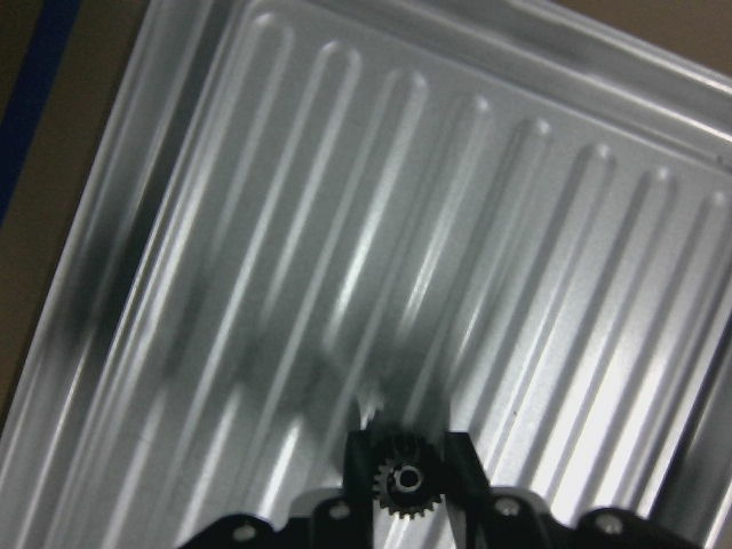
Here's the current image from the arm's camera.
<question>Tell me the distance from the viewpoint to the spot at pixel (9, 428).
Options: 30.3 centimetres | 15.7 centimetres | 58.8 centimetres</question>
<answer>15.7 centimetres</answer>
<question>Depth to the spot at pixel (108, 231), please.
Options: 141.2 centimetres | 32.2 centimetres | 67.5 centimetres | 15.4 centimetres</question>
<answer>15.4 centimetres</answer>
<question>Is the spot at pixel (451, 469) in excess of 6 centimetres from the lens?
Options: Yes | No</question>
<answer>Yes</answer>
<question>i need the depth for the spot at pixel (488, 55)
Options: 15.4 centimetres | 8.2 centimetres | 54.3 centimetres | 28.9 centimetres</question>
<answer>15.4 centimetres</answer>
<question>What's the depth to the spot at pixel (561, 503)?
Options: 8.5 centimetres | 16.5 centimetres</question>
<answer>16.5 centimetres</answer>
